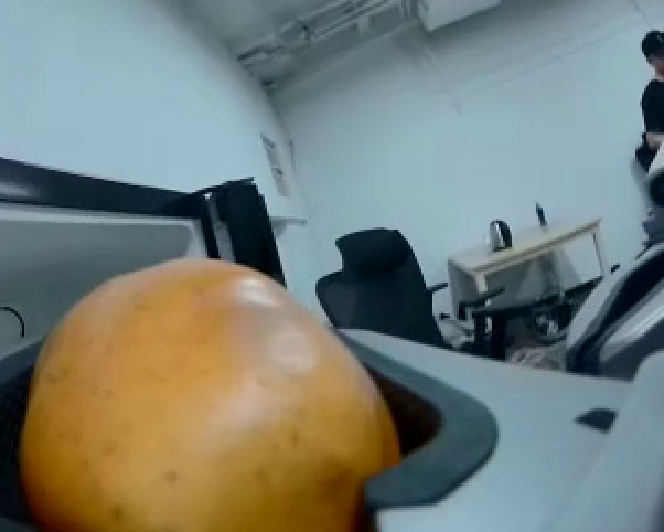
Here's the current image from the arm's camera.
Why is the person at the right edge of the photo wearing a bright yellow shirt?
The person's shirt is not bright yellow; it is black.

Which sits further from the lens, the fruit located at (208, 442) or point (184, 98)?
point (184, 98)

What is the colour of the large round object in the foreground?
Orange

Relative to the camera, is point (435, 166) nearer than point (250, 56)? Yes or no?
no

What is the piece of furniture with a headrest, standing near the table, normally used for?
It is a chair, which is normally used for sitting.

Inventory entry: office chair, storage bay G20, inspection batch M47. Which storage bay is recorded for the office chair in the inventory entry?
The recorded storage bay for the office chair is G20.

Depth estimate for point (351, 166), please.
about 3.08 metres

